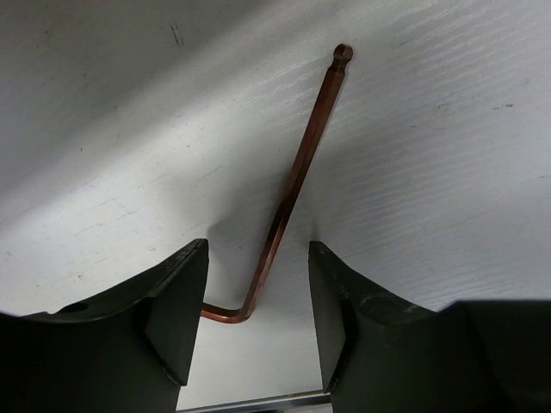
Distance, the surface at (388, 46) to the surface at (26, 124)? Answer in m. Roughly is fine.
0.14m
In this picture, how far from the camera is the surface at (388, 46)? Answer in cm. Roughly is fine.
10cm
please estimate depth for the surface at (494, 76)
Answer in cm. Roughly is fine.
10cm
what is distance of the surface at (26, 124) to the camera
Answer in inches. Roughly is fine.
6in
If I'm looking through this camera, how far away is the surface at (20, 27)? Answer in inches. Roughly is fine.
5in
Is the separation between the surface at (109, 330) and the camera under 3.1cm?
No
